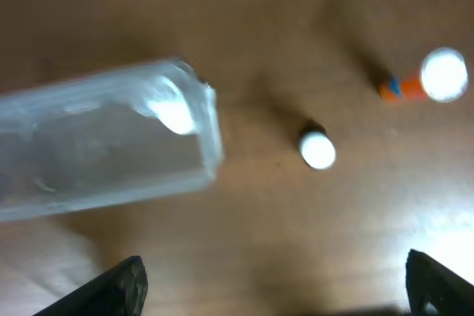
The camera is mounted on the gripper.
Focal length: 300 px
The three-part move needed to put the fingertips on the orange bottle @ [427, 78] is 13.2 cm to the right, 3.5 cm up and 17.5 cm forward.
The distance from the fingertips to the white bottle @ [172, 104] is 23.4 cm.
Of the container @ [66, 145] and the dark bottle @ [317, 149], the fingers are closer to the dark bottle.
